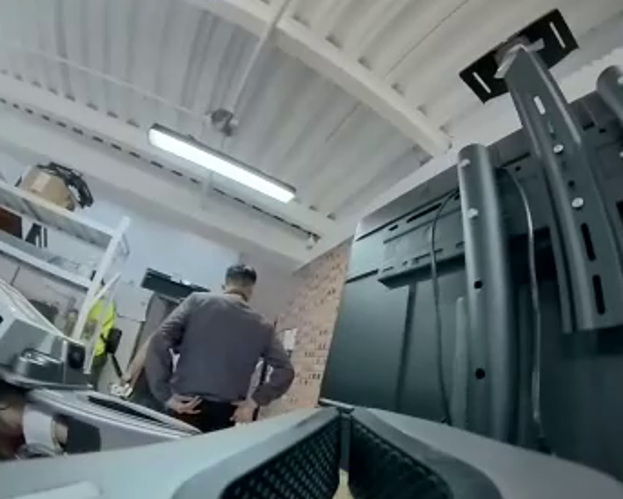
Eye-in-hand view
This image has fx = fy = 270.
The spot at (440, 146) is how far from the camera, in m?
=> 1.626 m.
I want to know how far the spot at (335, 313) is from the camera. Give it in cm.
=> 206.5 cm.
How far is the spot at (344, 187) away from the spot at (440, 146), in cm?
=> 101.2 cm.
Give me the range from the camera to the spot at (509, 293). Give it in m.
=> 0.222 m.
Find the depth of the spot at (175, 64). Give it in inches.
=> 66.6 in.
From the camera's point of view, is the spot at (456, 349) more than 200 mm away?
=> Yep.
